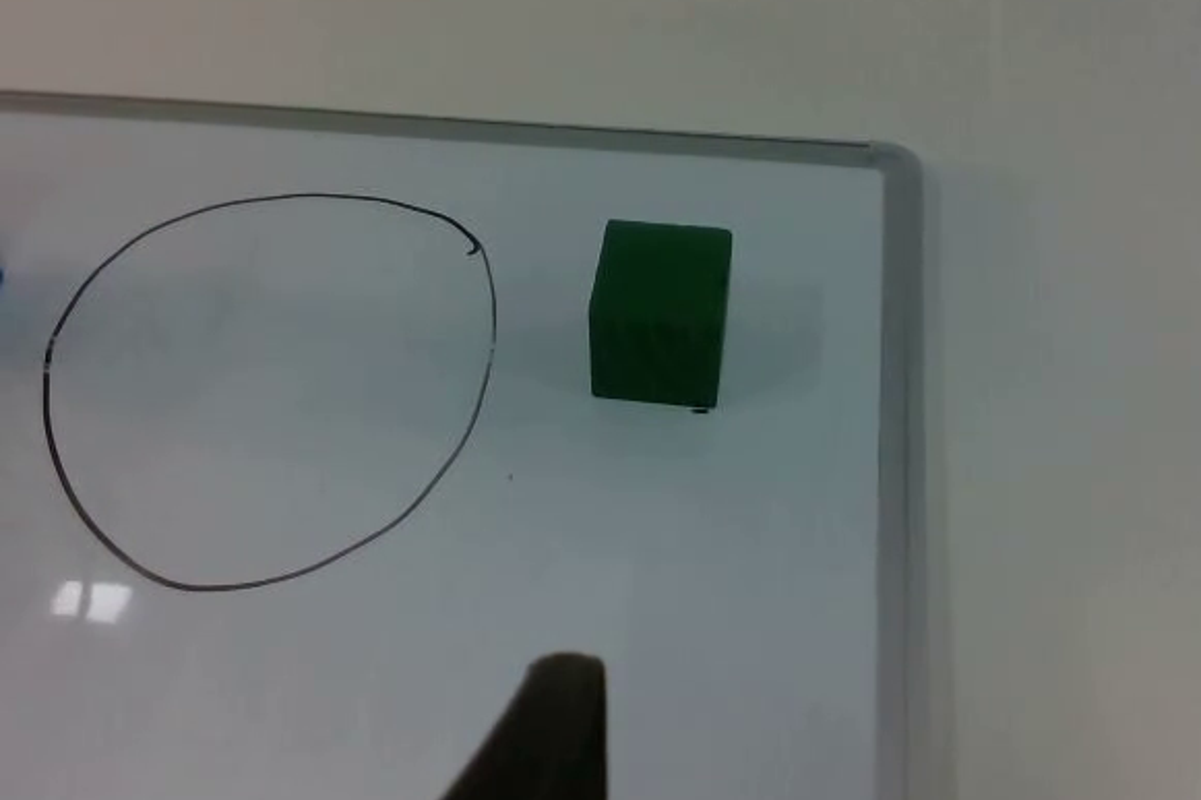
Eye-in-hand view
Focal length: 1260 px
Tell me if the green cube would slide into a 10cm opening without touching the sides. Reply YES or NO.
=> YES.
